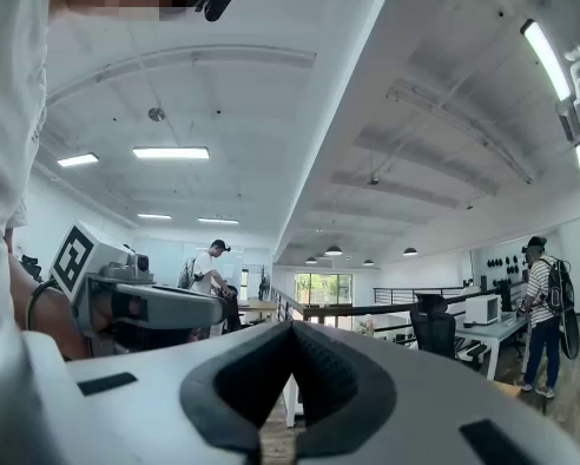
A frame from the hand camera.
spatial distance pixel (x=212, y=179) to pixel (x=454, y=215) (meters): 7.34
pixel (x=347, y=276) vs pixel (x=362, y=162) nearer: pixel (x=362, y=162)
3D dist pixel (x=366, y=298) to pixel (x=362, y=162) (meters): 5.00
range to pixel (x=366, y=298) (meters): 6.20
